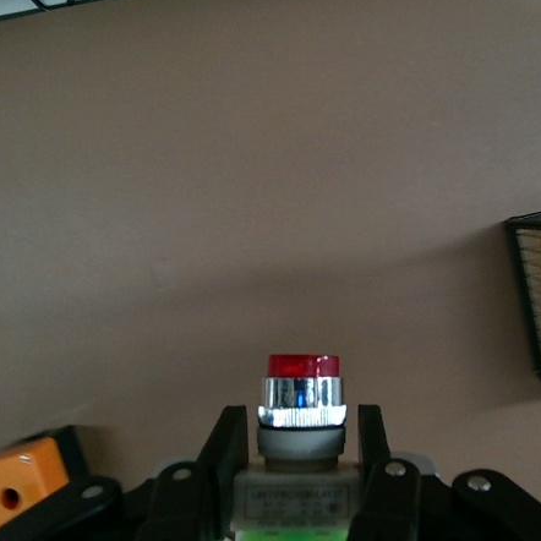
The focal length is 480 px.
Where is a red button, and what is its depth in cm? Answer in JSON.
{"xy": [283, 366], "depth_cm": 15.2}
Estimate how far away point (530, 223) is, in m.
0.383
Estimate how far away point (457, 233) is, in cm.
46.2
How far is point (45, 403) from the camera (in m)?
0.510
